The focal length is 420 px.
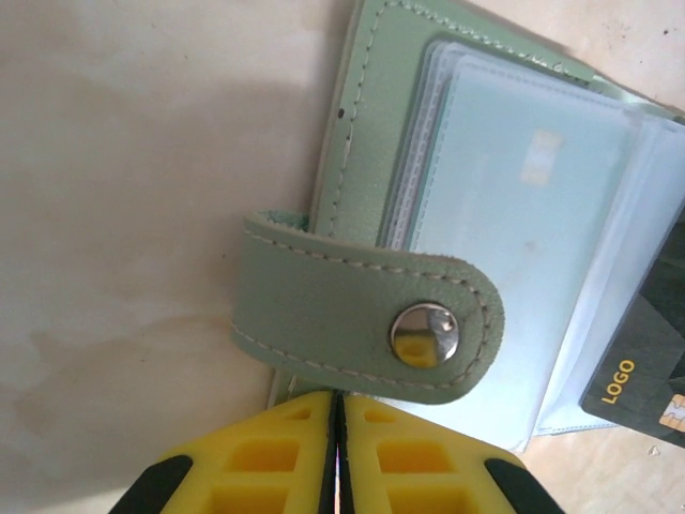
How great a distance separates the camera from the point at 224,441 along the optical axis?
6.9 cm

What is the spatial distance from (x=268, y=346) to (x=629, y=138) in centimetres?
9.9

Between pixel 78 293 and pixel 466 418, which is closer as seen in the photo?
pixel 78 293

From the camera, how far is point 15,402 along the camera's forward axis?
2.76 inches

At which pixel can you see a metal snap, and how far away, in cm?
(425, 333), 5.9 cm

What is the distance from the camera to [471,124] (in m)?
0.081

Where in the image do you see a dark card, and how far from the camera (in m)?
(641, 375), 0.129 m

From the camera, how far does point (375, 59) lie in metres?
0.072

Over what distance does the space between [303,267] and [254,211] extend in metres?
0.020

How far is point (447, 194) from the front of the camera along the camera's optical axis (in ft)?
0.273

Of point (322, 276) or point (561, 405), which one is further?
point (561, 405)

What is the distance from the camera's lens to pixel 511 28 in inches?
3.39

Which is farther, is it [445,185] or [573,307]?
[573,307]

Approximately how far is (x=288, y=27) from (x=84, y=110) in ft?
0.113

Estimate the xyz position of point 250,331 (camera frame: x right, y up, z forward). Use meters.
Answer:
(-0.013, -0.011, 0.067)

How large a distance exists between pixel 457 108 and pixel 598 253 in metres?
0.061

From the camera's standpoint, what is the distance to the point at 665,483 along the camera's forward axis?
0.204 meters

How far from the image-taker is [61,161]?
0.062 meters

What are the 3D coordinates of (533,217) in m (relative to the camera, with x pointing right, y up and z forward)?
(0.044, 0.010, 0.094)
